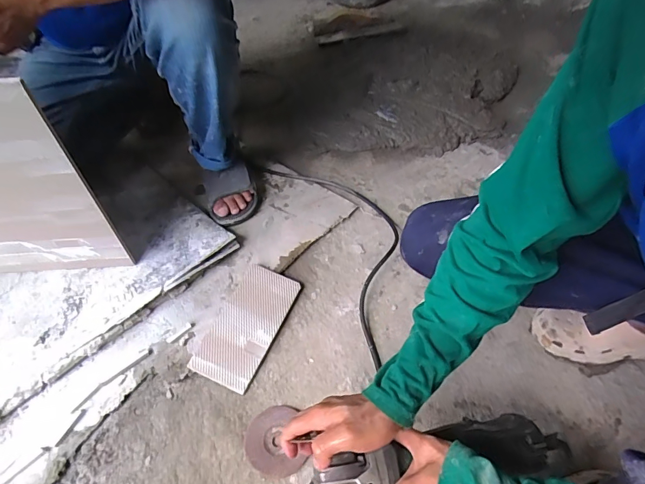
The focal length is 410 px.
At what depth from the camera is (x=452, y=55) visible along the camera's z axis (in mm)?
1243

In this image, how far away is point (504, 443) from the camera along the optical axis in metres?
0.471

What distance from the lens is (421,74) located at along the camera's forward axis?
115.3 centimetres

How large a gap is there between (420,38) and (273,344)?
3.702 ft

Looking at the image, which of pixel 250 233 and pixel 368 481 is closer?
pixel 368 481

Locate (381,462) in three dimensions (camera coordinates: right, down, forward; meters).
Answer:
(0.062, 0.231, 0.428)

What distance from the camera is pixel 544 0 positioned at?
1697mm

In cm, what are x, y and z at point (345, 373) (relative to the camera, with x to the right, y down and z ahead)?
(3.8, 22.0, 68.1)

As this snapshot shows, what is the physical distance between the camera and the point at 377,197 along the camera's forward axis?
3.075 feet

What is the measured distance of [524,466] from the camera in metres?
0.462

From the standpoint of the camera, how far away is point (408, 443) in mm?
440

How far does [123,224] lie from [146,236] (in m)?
0.063

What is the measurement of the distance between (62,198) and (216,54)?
33.4 centimetres

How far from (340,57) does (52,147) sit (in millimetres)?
954

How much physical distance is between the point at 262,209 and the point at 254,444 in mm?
483

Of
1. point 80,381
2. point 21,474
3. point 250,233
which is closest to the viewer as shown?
point 21,474

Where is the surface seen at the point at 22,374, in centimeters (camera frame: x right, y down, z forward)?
(-48.2, 21.4, 65.7)

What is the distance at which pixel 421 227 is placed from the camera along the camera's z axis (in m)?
0.584

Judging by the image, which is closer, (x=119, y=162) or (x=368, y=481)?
(x=368, y=481)

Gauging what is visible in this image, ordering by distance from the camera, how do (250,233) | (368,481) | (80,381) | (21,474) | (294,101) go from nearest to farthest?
(368,481)
(21,474)
(80,381)
(250,233)
(294,101)

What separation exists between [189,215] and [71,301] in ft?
0.896

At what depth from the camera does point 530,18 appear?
155.9 centimetres
